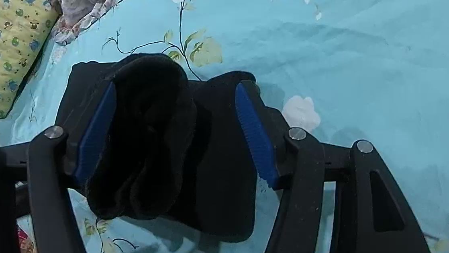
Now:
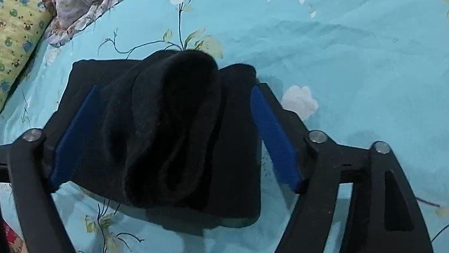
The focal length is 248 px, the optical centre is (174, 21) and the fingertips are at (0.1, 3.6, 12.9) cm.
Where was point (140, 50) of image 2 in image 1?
[141, 50]
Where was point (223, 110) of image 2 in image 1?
[209, 120]
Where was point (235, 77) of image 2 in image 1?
[231, 87]
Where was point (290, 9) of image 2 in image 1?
[295, 9]
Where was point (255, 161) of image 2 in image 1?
[251, 175]
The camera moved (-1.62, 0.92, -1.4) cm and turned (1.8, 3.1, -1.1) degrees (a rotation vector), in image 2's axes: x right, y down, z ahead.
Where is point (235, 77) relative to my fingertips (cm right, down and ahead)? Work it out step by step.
In image 1: (231, 87)
Lens distortion: small
Without the rotation = (231, 87) rotated by (-1.8, -3.1, 1.1) degrees = (216, 96)
Disparity in x = 216 - 235 = -19 px
Pixels from centre = 216 - 174 = 42 px
Depth = (focal length · move right - pixels from centre · move ahead) / disparity = (248 · (-1.62) - 42 · (-1.4)) / (-19) = (-401.76 - (-58.8)) / (-19) = -342.96 / (-19) = 18.1 cm
Right of the camera ≈ 4.6 cm
Down from the camera ≈ 4.3 cm
From the fingertips = (right, down, depth) - fingertips = (4.6, 4.3, 18.1) - (0.1, 3.6, 12.9) = (4.5, 0.7, 5.2) cm
Would the fingertips close on that exact spot? no
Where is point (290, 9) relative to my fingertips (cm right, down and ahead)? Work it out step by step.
In image 1: (295, 9)
Lens distortion: too large to triangulate
Depth ≈ 21.5 cm
Right of the camera ≈ 11.0 cm
Down from the camera ≈ -1.1 cm
From the fingertips = (right, down, depth) - fingertips = (11.0, -1.1, 21.5) - (0.1, 3.6, 12.9) = (10.9, -4.7, 8.6) cm
Would the fingertips close on that exact spot? no
